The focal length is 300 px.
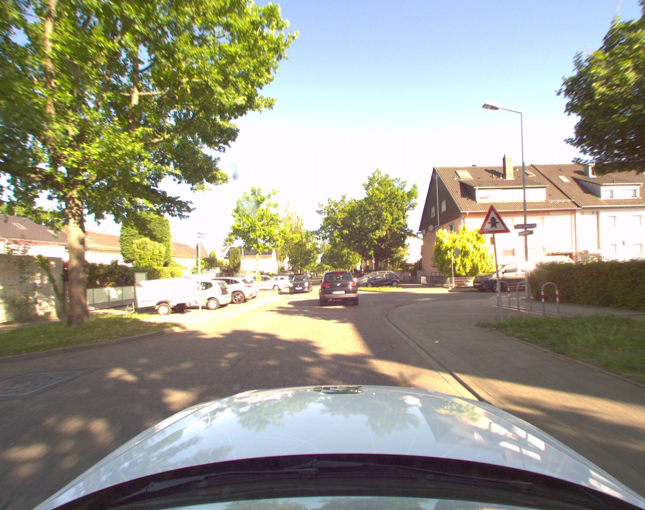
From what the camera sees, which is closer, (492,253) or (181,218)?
(181,218)

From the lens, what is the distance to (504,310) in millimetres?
9442

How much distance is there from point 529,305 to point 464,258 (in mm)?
12589

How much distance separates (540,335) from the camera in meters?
5.75

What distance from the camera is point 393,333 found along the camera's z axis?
7364mm

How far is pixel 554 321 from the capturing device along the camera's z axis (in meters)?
6.82

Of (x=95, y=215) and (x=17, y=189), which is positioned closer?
(x=17, y=189)

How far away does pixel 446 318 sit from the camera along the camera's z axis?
29.4 ft

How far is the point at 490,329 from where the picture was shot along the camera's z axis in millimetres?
6845

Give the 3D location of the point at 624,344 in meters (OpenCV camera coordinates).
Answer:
(4.47, 1.30, 4.20)

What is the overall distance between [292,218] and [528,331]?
136ft

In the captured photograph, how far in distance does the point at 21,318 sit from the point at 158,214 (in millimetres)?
6074

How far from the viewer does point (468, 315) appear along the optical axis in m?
9.09

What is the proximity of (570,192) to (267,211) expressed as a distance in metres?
29.7

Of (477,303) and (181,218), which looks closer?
(477,303)

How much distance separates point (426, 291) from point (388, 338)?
53.9 ft

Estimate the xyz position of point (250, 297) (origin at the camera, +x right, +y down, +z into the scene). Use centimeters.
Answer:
(-430, 253, 1812)

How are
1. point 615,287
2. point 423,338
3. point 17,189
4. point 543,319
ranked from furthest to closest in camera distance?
point 17,189 > point 615,287 > point 543,319 > point 423,338

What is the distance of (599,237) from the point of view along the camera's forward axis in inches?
1091

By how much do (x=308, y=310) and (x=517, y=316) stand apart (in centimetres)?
760

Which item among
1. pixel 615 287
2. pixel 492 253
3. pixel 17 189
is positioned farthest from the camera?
pixel 492 253

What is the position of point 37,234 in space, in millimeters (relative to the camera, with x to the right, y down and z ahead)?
(-28692, -1940, 31557)

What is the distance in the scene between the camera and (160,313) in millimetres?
12508
